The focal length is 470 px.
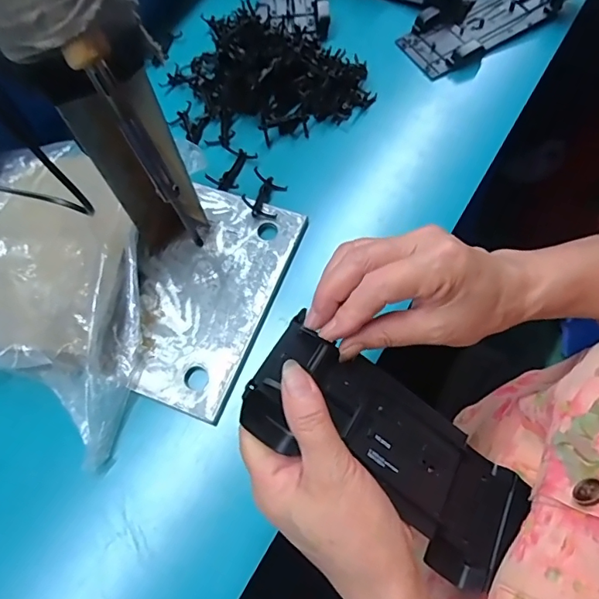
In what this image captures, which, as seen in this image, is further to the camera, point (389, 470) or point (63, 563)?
point (63, 563)

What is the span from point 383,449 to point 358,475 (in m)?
0.038

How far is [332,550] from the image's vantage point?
0.718 feet

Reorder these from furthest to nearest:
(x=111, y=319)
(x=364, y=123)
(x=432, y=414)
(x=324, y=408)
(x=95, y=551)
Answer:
(x=364, y=123) → (x=111, y=319) → (x=95, y=551) → (x=432, y=414) → (x=324, y=408)

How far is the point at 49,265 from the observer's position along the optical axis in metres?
0.382

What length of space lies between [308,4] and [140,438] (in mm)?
483

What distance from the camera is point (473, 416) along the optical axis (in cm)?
39.8

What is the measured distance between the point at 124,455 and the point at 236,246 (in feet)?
0.626

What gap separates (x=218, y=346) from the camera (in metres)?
0.380

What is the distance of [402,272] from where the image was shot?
0.816 ft

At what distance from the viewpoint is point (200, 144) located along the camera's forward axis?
0.473m

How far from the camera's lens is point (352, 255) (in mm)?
259

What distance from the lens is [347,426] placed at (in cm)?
26.3

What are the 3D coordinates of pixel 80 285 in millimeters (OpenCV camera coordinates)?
(-173, -11, 373)

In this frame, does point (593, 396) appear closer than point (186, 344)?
Yes

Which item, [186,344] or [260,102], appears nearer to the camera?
[186,344]

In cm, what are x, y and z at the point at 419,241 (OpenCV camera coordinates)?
(6.6, -3.2, 26.1)

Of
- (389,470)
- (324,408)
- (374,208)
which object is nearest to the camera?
(324,408)

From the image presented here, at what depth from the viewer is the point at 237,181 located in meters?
0.443

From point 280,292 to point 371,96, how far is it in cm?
23.6

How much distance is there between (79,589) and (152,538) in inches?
2.20

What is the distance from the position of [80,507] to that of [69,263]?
187mm

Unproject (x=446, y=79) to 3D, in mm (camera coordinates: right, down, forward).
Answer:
(157, -234, 502)
